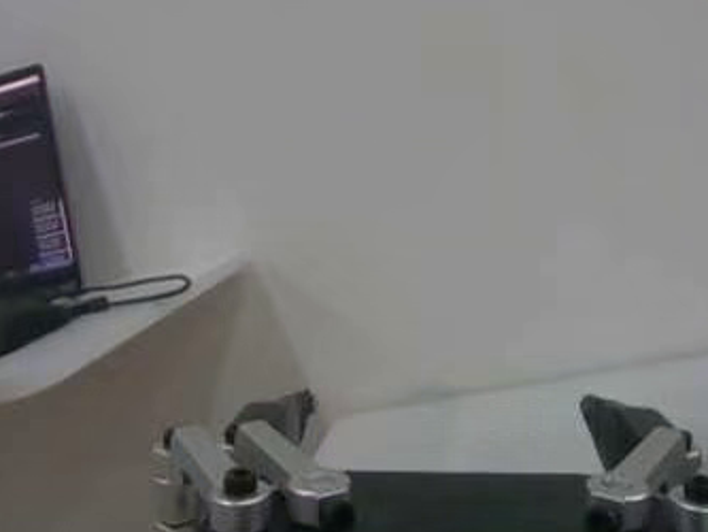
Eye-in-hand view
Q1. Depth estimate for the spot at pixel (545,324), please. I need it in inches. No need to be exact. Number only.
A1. 29

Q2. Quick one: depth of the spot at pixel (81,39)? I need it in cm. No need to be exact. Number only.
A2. 82

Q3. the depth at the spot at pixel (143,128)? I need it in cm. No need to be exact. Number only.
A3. 82

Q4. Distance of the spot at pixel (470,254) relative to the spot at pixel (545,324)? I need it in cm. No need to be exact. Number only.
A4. 11

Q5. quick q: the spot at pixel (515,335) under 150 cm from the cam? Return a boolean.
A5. true

